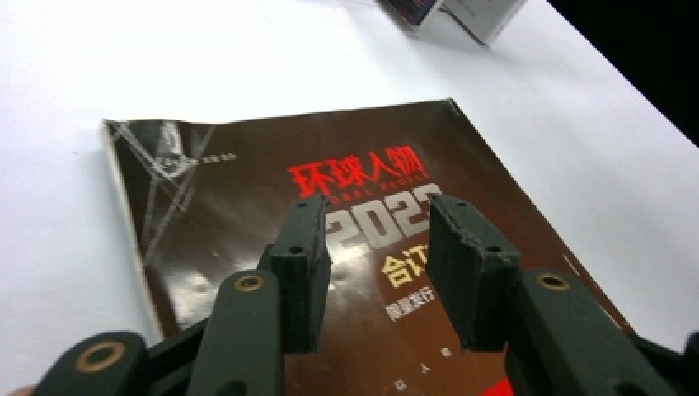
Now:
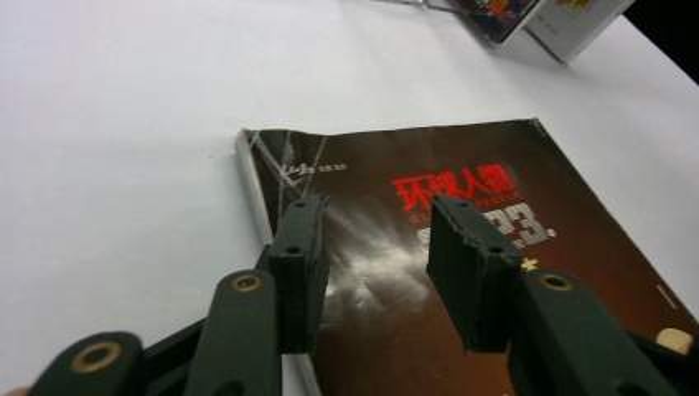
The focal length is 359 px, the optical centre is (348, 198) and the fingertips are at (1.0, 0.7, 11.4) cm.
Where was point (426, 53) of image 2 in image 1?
[339, 36]
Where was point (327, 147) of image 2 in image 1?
[214, 137]
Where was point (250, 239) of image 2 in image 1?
[116, 238]
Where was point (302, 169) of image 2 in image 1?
[182, 161]
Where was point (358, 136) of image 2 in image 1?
[252, 123]
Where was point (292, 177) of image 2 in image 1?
[169, 170]
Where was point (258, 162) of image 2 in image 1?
[123, 155]
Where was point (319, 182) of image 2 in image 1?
[202, 174]
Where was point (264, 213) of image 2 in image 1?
[125, 210]
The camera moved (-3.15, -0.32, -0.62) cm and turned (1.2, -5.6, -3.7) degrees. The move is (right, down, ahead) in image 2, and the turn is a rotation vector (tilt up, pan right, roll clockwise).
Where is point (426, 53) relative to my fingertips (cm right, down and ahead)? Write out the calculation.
In image 1: (339, 36)
Lens distortion: small
With the camera's turn undone = (339, 36) rotated by (-1.2, 5.6, 3.7) degrees = (384, 45)
Shift in x = 384 − 426 = -42 px
Pixels from centre = 384 − 348 = 36 px
Depth = (focal length × move right − pixels from centre × move ahead) ÷ shift = (359 × (-3.15) − 36 × (-0.62)) ÷ (-42) = (-1130.85 − (-22.32)) ÷ (-42) = -1108.53 ÷ (-42) = 26.4 cm
Right of the camera = (x − centre x) × depth ÷ focal length = (426 − 348) × 26.4 ÷ 359 = 5.7 cm
Down from the camera = (y − centre y) × depth ÷ focal length = (53 − 198) × 26.4 ÷ 359 = -10.7 cm
From the fingertips = (right, down, depth) − fingertips = (5.7, -10.7, 26.4) − (1.0, 0.7, 11.4) = (4.7, -11.4, 15.0) cm
Would closing now pinch that exact spot? no
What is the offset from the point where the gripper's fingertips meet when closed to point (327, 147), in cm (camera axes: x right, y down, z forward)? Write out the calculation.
In image 1: (214, 137)
Lens distortion: small
With the camera's turn undone = (214, 137) rotated by (-1.2, 5.6, 3.7) degrees = (257, 139)
Shift in x = 257 − 327 = -70 px
Pixels from centre = 257 − 348 = -91 px
Depth = (focal length × move right − pixels from centre × move ahead) ÷ shift = (359 × (-3.15) − (-91) × (-0.62)) ÷ (-70) = (-1130.85 − 56.42) ÷ (-70) = -1187.27 ÷ (-70) = 17.0 cm
Right of the camera = (x − centre x) × depth ÷ focal length = (327 − 348) × 17.0 ÷ 359 = -1.0 cm
Down from the camera = (y − centre y) × depth ÷ focal length = (147 − 198) × 17.0 ÷ 359 = -2.4 cm
From the fingertips = (right, down, depth) − fingertips = (-1.0, -2.4, 17.0) − (1.0, 0.7, 11.4) = (-2.0, -3.1, 5.6) cm
Would closing now pinch that exact spot? no
